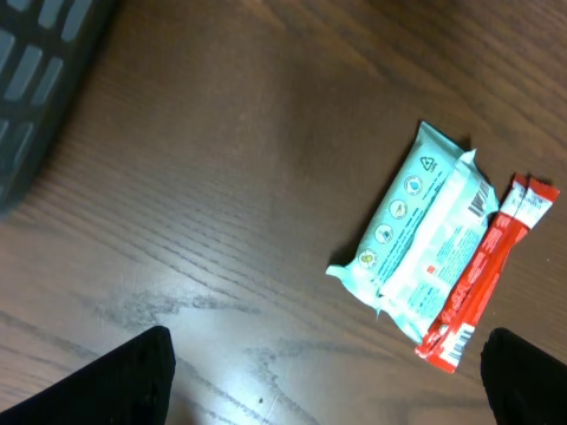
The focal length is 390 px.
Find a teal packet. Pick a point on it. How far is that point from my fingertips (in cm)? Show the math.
Where the fingertips would meet: at (321, 349), depth ≈ 9.5 cm
Teal packet: at (429, 224), depth ≈ 25.3 cm
Forward = object depth − fingertip depth = 25.3 − 9.5 = 15.8 cm
Right of the fingertips ≈ 7.0 cm
Down from the fingertips ≈ -2.6 cm
Distance = √(forward² + right² + down²) = √(15.8² + 7.0² + (-2.6)²) = 17.5 cm
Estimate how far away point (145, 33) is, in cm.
24.3
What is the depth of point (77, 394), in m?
0.062
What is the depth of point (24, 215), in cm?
24.5
